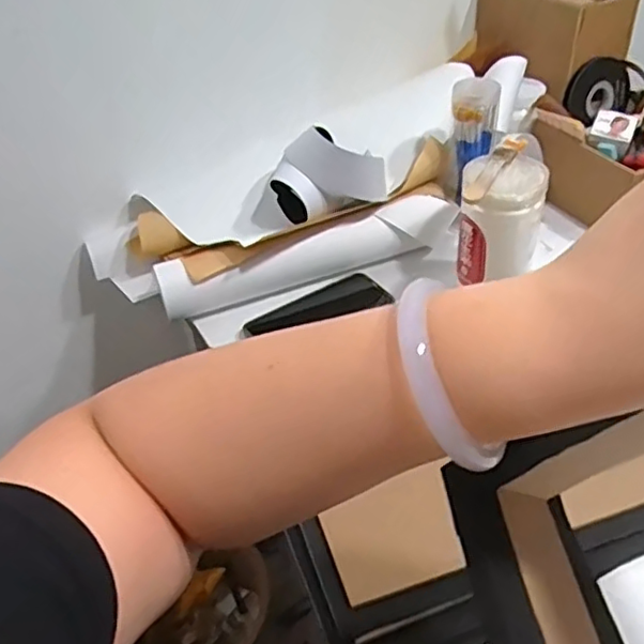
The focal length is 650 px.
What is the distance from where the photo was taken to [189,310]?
72.6 cm

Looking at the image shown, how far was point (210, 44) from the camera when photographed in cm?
75.9

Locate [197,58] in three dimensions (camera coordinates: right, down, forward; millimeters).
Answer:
(-144, -305, 753)

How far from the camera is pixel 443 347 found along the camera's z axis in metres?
0.252

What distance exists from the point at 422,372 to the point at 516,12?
81.4 centimetres

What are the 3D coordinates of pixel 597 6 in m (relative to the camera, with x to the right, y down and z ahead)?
(0.342, -0.392, 0.810)

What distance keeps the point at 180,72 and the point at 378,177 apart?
25.5 centimetres

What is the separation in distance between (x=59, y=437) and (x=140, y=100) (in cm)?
49.1

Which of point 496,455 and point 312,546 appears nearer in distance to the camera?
point 496,455

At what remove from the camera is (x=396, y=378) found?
259 mm

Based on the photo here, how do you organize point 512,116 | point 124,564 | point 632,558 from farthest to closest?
point 512,116 > point 632,558 > point 124,564

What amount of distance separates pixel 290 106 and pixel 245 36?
127 millimetres

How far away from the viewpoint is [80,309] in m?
0.877

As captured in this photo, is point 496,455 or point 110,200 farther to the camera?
point 110,200

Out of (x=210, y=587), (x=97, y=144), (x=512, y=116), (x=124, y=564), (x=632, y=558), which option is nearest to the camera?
(x=124, y=564)

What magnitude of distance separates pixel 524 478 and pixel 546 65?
710 millimetres

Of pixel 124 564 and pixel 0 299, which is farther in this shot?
pixel 0 299

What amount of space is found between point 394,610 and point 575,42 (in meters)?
0.716

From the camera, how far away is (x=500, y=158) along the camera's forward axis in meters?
0.673

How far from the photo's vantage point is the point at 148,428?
0.307 meters

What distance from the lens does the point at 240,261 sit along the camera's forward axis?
28.54 inches

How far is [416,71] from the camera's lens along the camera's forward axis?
3.163ft

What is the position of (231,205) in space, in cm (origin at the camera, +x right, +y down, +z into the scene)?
(-13.0, -16.7, 94.0)
